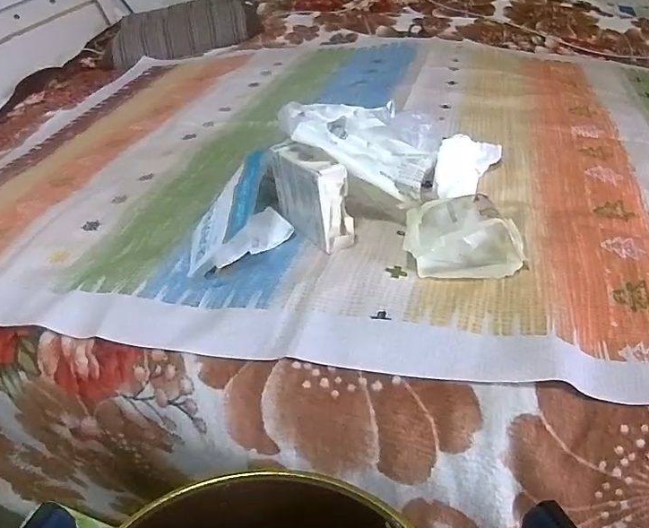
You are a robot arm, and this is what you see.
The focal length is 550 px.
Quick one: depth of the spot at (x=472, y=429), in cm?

Approximately 32.3 centimetres.

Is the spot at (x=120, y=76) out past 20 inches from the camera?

Yes.

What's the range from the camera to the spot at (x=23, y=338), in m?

0.439 metres from the camera.

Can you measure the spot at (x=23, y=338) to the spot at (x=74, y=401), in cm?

Roughly 8.0 centimetres.

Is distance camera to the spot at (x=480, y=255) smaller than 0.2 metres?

No.

